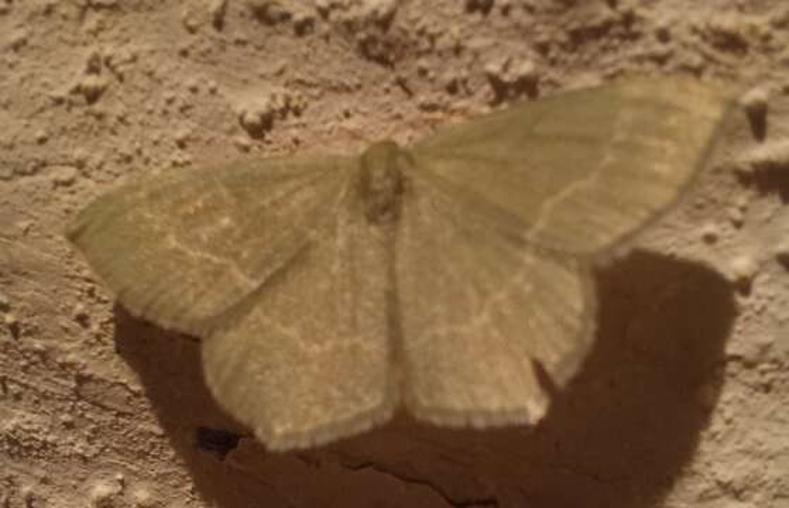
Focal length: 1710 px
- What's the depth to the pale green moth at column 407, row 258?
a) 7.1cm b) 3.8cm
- a)
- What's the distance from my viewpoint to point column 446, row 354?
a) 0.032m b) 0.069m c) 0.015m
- b)
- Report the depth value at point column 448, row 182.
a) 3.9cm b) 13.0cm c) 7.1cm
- c)
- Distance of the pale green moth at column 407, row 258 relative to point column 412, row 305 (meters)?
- 0.002m
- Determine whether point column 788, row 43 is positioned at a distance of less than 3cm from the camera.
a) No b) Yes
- a)
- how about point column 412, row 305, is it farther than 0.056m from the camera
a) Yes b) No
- a)
